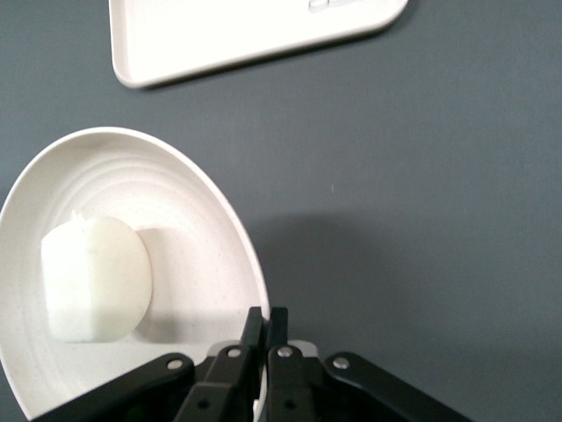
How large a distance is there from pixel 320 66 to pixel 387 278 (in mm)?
195

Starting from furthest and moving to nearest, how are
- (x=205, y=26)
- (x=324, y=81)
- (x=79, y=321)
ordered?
(x=205, y=26) > (x=324, y=81) > (x=79, y=321)

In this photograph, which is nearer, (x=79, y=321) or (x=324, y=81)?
(x=79, y=321)

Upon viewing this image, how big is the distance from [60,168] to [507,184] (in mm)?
310

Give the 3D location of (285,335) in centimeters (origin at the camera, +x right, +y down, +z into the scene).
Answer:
(0.1, 4.9, 13.6)

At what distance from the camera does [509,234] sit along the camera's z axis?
10.26 inches

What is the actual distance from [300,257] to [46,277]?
19.3 centimetres

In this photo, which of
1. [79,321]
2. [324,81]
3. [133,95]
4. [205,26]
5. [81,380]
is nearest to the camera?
[79,321]

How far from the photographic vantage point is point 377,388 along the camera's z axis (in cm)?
9.8

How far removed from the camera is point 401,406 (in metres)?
0.090

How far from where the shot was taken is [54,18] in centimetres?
40.1

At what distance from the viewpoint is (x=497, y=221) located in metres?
0.263

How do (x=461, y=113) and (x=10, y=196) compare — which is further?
(x=461, y=113)

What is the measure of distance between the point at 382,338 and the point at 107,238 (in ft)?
0.741

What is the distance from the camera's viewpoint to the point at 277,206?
1.027 ft

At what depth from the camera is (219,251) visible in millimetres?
188

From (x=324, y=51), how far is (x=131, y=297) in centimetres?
25.5

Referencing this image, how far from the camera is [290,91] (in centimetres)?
31.2

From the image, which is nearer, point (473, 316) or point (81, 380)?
point (81, 380)

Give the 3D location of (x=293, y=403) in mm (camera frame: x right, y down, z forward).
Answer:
(3, 49, 88)

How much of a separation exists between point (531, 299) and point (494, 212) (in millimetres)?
70

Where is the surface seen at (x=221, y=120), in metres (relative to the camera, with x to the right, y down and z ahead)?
(-0.060, -0.090, 0.331)

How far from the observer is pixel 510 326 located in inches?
10.19
